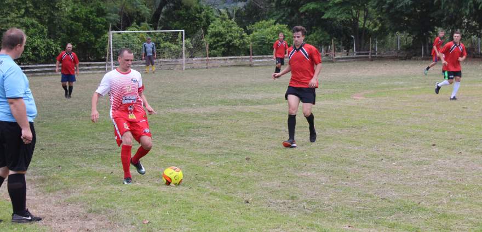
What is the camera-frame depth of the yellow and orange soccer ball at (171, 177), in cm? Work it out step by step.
Opposite edges: (161, 176), (183, 176)
Real span across the line of sight ≈ 27.7 cm
Span in the image = 183 - 161 = 22 px
Focal length ≈ 560 px
Distance from the camera = focal length * real span / span in the image = 560 * 27.7 / 22 = 705.1 cm
